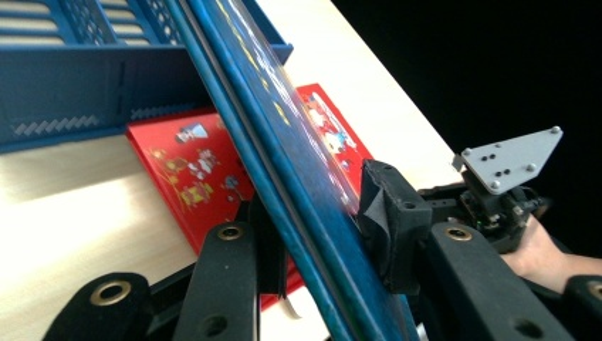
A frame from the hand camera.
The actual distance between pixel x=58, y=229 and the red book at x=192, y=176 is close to 10 cm.
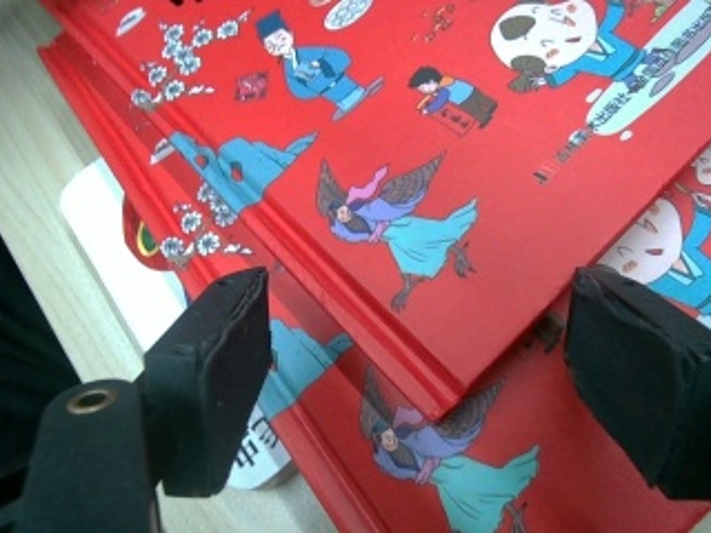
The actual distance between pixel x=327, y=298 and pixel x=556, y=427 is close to 5 cm.
